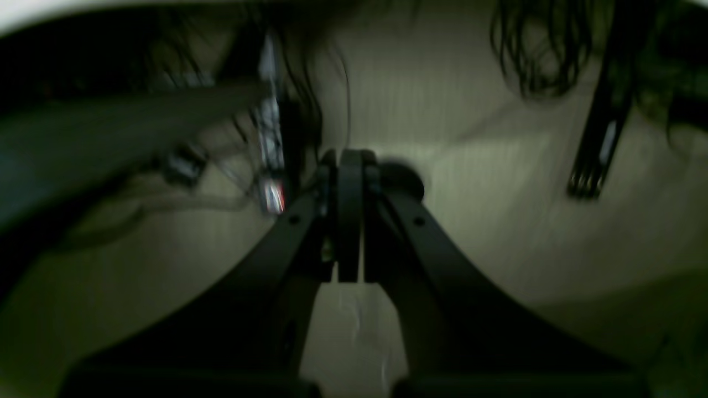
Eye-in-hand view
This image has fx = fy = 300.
Tell me if the point at <456, 286> is beyond 0.03m from the camera. True or false?
Answer:
True.
If I'm looking through this camera, how far away is the point at <438, 256>?
Answer:
Around 0.070m.
Is the point at <437, 251> more distant from the camera than 0.03m? True or false?
Answer:
True.
how far is it the point at <456, 286> to the point at <438, 256>
Answer:
Around 0.009m.
